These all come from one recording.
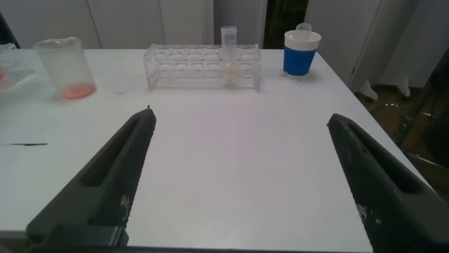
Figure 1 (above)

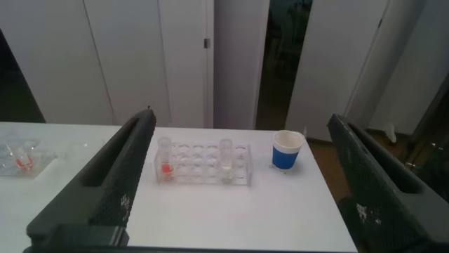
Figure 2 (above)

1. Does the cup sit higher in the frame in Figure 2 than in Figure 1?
no
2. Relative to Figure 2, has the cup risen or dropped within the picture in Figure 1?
risen
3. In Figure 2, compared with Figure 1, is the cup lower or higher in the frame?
lower
